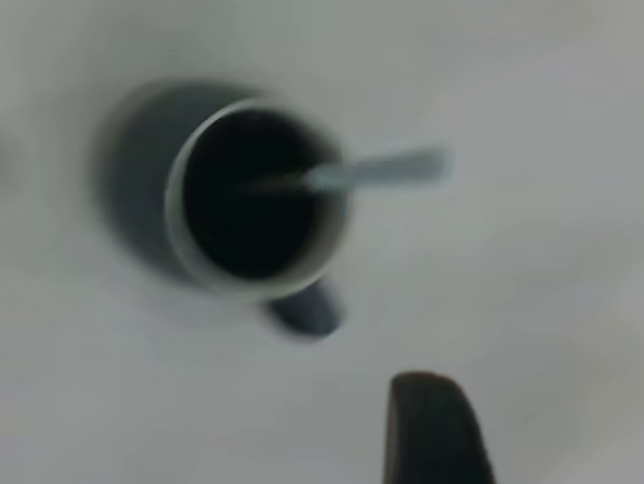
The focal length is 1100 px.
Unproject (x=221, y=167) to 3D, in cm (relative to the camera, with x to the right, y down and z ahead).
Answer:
(-4.4, -3.3, 47.9)

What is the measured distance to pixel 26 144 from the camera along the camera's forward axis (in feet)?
1.562

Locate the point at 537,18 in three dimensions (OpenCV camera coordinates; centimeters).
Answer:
(11.3, -11.9, 59.0)

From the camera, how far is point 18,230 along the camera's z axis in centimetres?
47.9

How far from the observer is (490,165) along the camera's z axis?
0.588m

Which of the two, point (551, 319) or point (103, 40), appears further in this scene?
point (551, 319)

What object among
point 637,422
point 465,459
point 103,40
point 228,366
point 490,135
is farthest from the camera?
point 637,422

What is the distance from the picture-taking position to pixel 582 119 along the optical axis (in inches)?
24.06

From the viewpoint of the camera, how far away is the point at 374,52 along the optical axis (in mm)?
549

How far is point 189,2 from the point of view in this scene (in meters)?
0.502

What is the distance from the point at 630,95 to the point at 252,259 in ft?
0.891

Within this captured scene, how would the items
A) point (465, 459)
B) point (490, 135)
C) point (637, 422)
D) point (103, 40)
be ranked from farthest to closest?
point (637, 422)
point (490, 135)
point (103, 40)
point (465, 459)

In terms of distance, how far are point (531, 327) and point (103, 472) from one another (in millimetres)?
246

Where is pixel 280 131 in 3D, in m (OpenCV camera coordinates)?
(-0.017, -0.047, 0.466)

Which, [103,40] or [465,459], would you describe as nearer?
[465,459]

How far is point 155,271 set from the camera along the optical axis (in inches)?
20.06

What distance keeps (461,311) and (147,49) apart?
0.718 ft

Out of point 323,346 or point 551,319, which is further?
point 551,319

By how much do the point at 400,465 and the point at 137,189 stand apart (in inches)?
15.87

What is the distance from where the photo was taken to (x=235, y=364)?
53.4cm

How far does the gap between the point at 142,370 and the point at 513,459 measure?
0.222 metres

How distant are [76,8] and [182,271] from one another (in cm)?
13.0

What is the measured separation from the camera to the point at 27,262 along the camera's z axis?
1.584 feet
